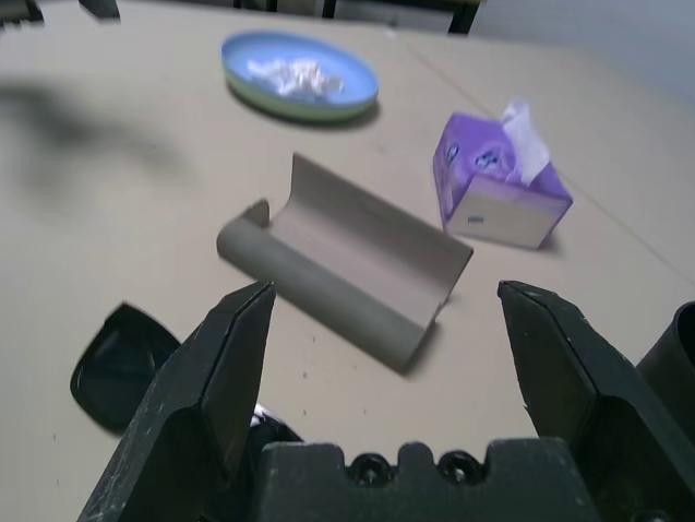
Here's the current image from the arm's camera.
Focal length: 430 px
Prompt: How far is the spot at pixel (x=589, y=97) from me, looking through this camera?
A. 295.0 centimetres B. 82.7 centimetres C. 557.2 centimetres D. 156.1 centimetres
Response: B

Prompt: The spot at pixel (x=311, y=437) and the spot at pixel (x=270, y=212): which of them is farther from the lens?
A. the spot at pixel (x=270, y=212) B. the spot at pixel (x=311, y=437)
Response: A

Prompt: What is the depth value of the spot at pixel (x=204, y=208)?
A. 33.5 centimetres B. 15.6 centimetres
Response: A

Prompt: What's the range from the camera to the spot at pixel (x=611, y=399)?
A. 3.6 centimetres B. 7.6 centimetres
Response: B

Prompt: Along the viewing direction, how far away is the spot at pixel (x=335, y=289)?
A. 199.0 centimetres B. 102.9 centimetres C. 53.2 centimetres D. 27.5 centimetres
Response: D

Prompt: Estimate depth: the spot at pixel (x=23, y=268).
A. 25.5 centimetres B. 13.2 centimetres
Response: A

